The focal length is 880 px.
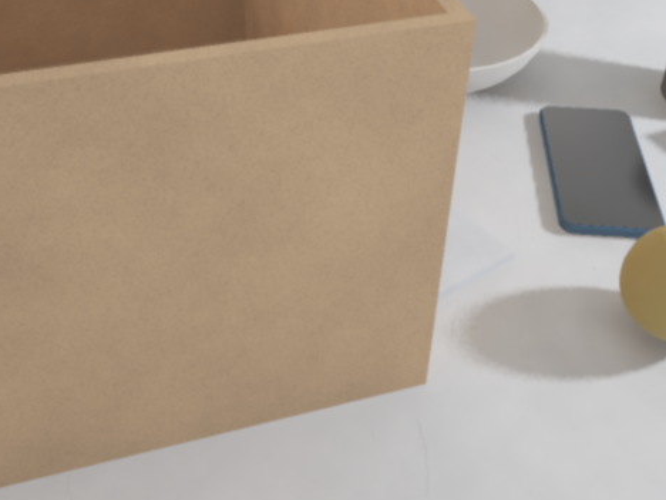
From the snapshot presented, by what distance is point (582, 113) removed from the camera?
2.199 feet

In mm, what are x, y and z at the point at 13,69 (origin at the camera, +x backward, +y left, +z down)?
(-709, 260, -147)

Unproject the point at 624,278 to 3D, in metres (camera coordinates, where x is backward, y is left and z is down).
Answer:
(-0.498, -0.163, 0.016)

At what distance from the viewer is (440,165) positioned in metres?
0.383

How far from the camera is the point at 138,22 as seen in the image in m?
0.715

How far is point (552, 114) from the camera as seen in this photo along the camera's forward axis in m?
0.668

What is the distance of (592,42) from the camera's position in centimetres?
76.8

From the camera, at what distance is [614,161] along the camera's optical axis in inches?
24.63

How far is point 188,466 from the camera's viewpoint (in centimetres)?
44.6

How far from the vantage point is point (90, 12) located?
2.286 ft

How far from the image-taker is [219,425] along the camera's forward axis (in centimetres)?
45.5
